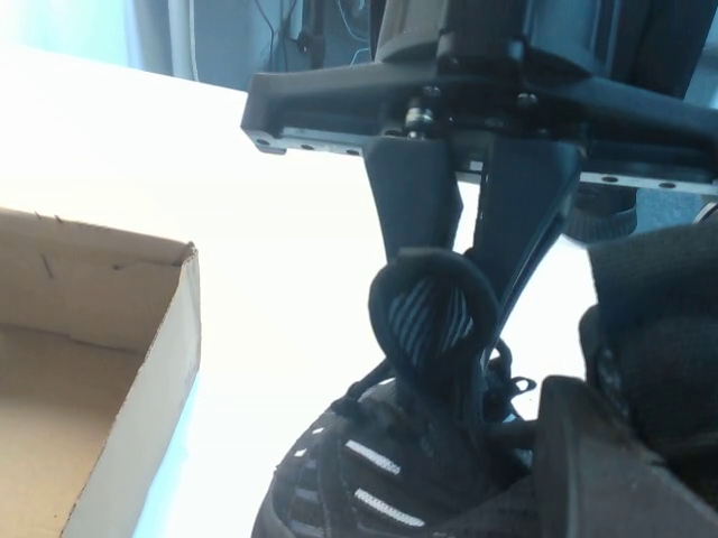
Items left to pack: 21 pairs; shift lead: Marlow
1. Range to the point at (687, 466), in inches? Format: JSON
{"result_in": 3.6}
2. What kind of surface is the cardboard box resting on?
A bright white tabletop
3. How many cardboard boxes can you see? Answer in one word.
One
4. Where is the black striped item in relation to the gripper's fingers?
The black striped item is below the gripper's fingers, with its loop right at their tips.
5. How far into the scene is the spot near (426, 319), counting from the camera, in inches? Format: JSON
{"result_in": 6.1}
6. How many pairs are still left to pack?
21 pairs
